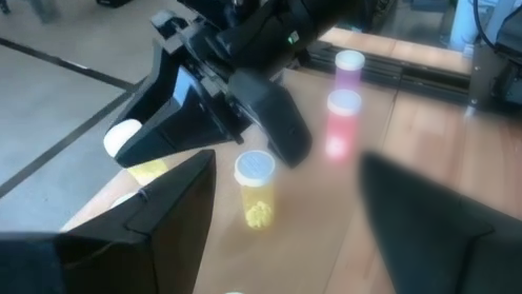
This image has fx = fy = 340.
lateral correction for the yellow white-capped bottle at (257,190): left
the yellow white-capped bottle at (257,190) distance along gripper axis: 4 inches
